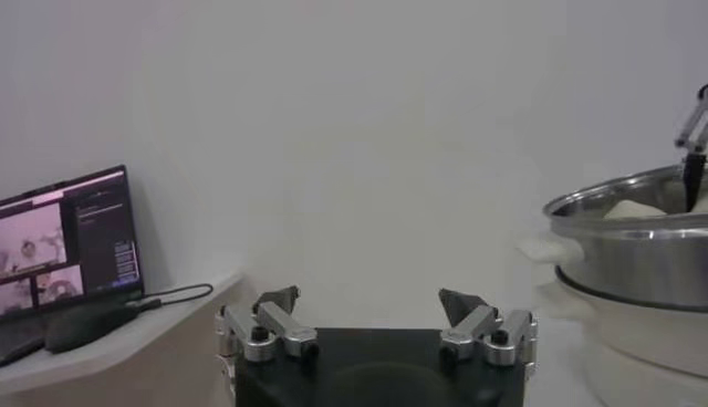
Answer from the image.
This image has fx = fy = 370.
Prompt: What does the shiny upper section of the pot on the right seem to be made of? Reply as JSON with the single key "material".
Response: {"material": "metal"}

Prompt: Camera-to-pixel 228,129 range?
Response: 701 millimetres

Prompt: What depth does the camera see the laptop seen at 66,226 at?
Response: 708 millimetres

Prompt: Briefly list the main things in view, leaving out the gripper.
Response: Laptop, black object with a cable, white shelf, steamer pot, white wall

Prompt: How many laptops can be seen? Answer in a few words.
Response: One laptop

